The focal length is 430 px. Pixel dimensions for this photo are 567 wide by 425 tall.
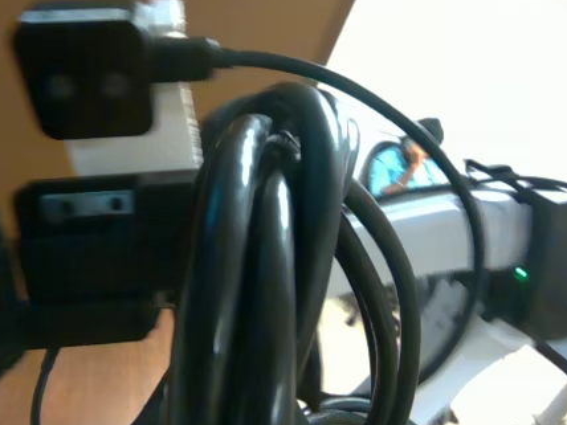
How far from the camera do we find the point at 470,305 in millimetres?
336

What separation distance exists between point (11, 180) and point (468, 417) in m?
2.077

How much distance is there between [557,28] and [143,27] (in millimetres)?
3582

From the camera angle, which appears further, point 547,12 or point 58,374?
point 547,12

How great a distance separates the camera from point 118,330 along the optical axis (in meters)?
0.171

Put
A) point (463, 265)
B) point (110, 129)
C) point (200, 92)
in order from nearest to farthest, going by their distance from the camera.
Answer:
point (110, 129) → point (463, 265) → point (200, 92)

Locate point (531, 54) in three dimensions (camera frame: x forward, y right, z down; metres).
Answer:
(3.026, 1.628, -1.043)

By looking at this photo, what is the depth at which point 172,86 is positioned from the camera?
6.07 inches

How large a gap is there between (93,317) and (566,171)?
404.0 centimetres

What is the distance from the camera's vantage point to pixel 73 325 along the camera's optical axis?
0.547 feet

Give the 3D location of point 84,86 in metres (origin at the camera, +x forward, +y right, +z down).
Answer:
(0.135, -0.066, -0.042)

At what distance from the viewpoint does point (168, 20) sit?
14.6 centimetres

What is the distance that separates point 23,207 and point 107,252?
0.039m

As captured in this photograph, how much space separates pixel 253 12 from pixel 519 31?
110.31 inches

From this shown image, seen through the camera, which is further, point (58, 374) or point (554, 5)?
point (554, 5)

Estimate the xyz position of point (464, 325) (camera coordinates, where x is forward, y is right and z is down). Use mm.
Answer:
(346, 137, 86)

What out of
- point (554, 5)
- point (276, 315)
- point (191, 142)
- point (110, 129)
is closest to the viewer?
point (276, 315)

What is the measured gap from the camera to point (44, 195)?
0.163 metres

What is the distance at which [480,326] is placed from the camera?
0.347 metres

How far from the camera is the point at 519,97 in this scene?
10.263ft

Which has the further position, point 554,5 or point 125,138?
point 554,5

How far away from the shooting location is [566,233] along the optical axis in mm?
297

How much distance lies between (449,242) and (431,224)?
2.2cm
